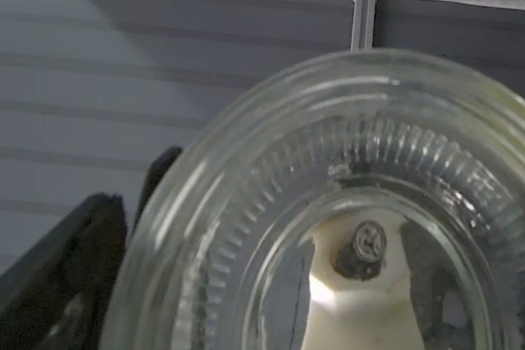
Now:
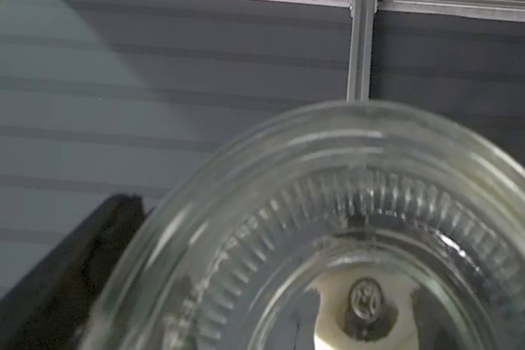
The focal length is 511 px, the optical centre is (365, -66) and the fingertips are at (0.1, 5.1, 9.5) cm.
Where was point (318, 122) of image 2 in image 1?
[332, 71]
